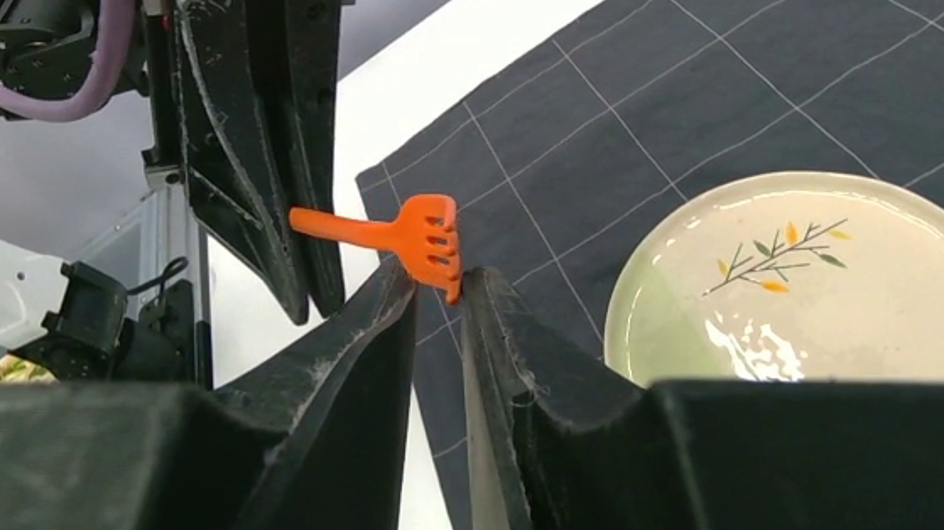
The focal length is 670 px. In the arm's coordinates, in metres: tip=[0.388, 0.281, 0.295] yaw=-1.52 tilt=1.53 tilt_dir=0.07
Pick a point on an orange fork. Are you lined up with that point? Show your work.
Orange fork: at (424, 240)
Going straight down, the gripper lands at: (705, 513)
Error right in the image ≈ -0.010 m
Error up in the image ≈ 0.019 m
Image right, in the arm's axes = (cos(yaw), sin(yaw)) = (cos(-1.52), sin(-1.52)) = (0.051, -0.999)
Image up, in the arm's axes = (-sin(yaw), cos(yaw)) = (0.999, 0.051)
Move = error right × image right + error up × image up = -0.010 × (0.051, -0.999) + 0.019 × (0.999, 0.051) = (0.018, 0.011) m
Goal = tip + move = (0.388, 0.281) + (0.018, 0.011) = (0.406, 0.292) m
Length of the move = √(0.018² + 0.011²) = 0.021 m
Lined up (within 0.02 m)? 0.021 ≥ 0.02, so no
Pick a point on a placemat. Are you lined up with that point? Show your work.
Placemat: at (799, 43)
Going straight down, the gripper lands at: (705, 513)
Error right in the image ≈ 0.134 m
Error up in the image ≈ 0.295 m
Image right, in the arm's axes = (cos(yaw), sin(yaw)) = (cos(-1.52), sin(-1.52)) = (0.051, -0.999)
Image up, in the arm's axes = (-sin(yaw), cos(yaw)) = (0.999, 0.051)
Move = error right × image right + error up × image up = 0.134 × (0.051, -0.999) + 0.295 × (0.999, 0.051) = (0.302, -0.119) m
Goal = tip + move = (0.388, 0.281) + (0.302, -0.119) = (0.690, 0.162) m
Length of the move = √(0.302² + (-0.119)²) = 0.325 m
Lined up (within 0.02 m)? 0.325 ≥ 0.02, so no
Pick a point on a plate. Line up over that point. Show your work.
Plate: at (796, 275)
Going straight down, the gripper lands at: (705, 513)
Error right in the image ≈ 0.079 m
Error up in the image ≈ 0.119 m
Image right, in the arm's axes = (cos(yaw), sin(yaw)) = (cos(-1.52), sin(-1.52)) = (0.051, -0.999)
Image up, in the arm's axes = (-sin(yaw), cos(yaw)) = (0.999, 0.051)
Move = error right × image right + error up × image up = 0.079 × (0.051, -0.999) + 0.119 × (0.999, 0.051) = (0.123, -0.073) m
Goal = tip + move = (0.388, 0.281) + (0.123, -0.073) = (0.511, 0.208) m
Length of the move = √(0.123² + (-0.073)²) = 0.143 m
Lined up before moving (within 0.02 m)? 0.143 ≥ 0.02, so no
